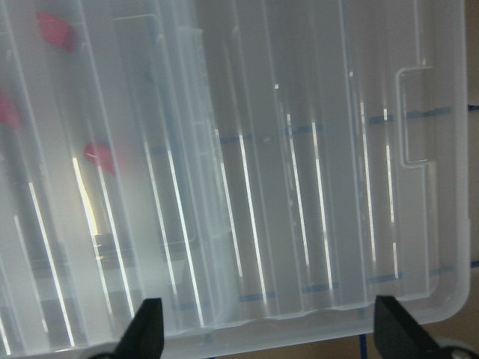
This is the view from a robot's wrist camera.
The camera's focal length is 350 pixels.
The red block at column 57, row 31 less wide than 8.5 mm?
no
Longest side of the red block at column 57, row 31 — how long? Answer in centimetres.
Roughly 3.1 cm at its longest.
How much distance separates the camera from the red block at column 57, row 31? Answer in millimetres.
About 285 mm.
